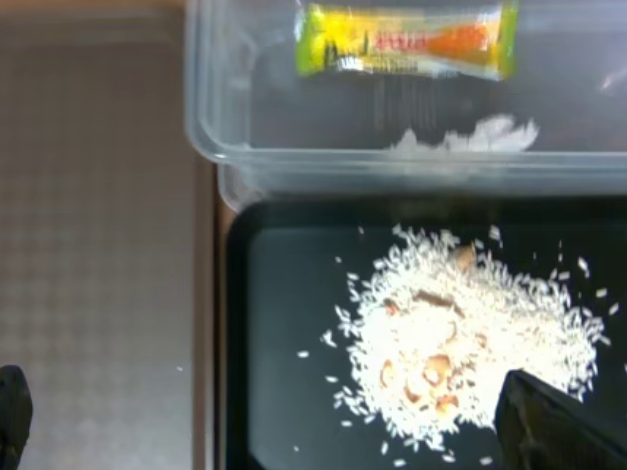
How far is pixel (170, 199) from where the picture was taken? Roughly 30.2 centimeters from the viewpoint.
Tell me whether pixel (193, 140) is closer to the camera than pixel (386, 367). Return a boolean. true
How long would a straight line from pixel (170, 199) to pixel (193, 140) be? Roughly 10.7 centimeters in a straight line.
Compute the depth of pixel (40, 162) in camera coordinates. Around 30.0 centimeters.
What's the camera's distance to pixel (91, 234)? Pixel (91, 234) sits about 29.6 centimeters away.
